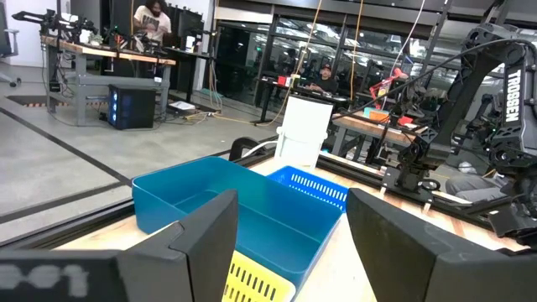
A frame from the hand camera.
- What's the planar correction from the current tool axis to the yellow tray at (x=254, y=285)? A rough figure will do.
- Relative to where the gripper currently aims, the yellow tray lies 3 cm to the left and 16 cm down.
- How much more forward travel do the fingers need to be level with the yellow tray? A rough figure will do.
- Along the gripper's pointing direction, the yellow tray lies ahead of the fingertips by 11 cm.
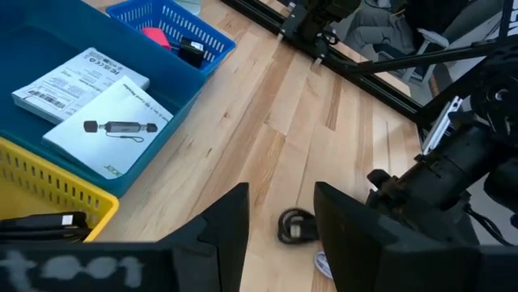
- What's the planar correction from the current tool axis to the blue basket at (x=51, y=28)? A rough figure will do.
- Relative to where the gripper currently aims, the blue basket at (x=51, y=28) lies 29 cm to the left and 9 cm up.
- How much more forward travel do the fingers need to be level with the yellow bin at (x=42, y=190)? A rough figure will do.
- Along the gripper's pointing direction, the yellow bin lies ahead of the fingertips by 10 cm.
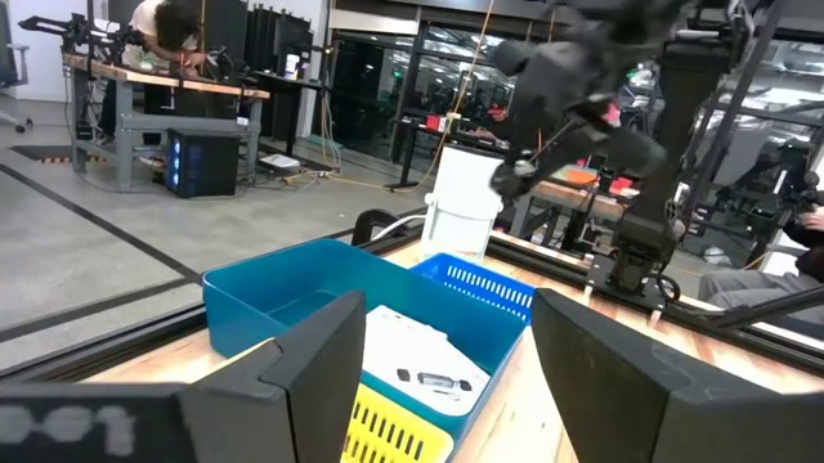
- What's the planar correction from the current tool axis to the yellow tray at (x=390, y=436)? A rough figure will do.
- Relative to where the gripper currently aims, the yellow tray lies 3 cm to the left and 16 cm down.
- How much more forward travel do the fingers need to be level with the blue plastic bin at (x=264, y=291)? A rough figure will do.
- Along the gripper's pointing direction, the blue plastic bin at (x=264, y=291) lies ahead of the fingertips by 29 cm.
